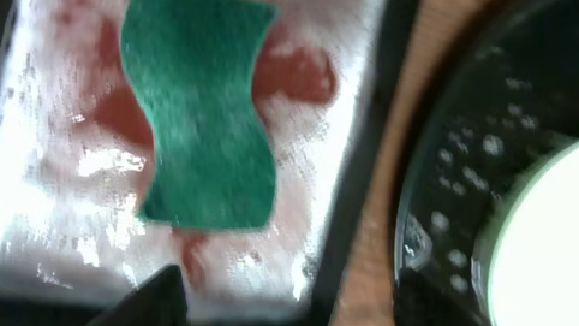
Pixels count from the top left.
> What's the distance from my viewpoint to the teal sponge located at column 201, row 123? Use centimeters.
Around 18.6 centimetres
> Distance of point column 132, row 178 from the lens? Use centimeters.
Around 20.0 centimetres
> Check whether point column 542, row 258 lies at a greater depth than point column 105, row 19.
Yes
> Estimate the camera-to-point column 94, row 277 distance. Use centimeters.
Around 20.5 centimetres
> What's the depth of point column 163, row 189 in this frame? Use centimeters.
Around 19.0 centimetres
